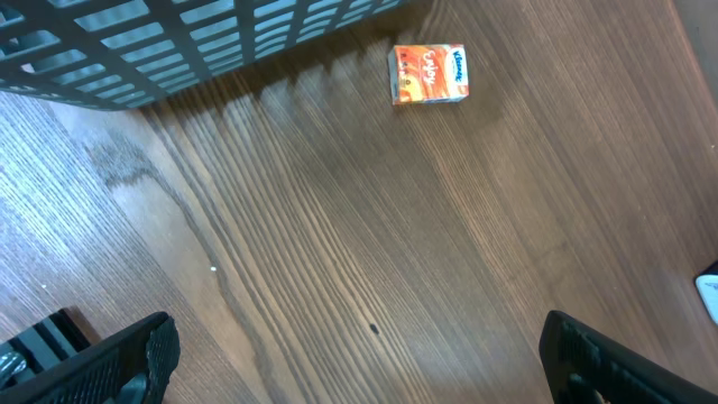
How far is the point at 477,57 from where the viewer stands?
388 mm

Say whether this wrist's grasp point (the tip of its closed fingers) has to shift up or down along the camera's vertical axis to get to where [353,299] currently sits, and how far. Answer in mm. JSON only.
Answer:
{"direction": "down", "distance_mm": 61}

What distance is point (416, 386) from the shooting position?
37.8cm

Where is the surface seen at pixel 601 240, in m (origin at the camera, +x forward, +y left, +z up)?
(0.428, -0.287, -0.045)

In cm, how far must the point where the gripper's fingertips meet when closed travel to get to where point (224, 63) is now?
24.4

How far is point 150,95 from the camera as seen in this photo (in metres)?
0.271

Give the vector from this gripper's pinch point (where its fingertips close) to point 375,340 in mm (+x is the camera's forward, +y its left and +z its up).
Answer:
(272, -17, -105)

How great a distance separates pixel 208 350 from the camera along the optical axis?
332mm

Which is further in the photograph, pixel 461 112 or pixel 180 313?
pixel 461 112

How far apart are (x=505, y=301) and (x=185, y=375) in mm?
330

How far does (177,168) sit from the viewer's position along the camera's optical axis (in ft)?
1.064

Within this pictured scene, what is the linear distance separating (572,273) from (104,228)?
19.03 inches

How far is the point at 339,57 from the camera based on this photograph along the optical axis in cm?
35.4

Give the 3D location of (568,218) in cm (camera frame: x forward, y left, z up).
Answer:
(41.7, -24.0, -1.7)

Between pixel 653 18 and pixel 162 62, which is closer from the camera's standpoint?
pixel 162 62

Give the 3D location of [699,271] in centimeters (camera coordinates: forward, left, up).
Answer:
(46.2, -43.5, -8.7)

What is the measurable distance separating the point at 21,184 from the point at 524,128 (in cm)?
47.8

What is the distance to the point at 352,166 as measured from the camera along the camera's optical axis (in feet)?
1.179

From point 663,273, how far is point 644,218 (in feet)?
0.248

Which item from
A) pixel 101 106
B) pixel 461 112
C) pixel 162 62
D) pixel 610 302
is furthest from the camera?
pixel 610 302

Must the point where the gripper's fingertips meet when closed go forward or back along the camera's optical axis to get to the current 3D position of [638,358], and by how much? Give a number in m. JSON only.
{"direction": "back", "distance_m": 0.027}

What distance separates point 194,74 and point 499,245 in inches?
13.18

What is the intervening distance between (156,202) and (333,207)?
15.9 centimetres

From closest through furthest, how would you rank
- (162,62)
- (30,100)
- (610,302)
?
(162,62) → (30,100) → (610,302)

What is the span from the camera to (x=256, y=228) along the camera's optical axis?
34.0 centimetres

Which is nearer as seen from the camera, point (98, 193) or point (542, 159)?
point (98, 193)

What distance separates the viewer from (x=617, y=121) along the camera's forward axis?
0.430 metres
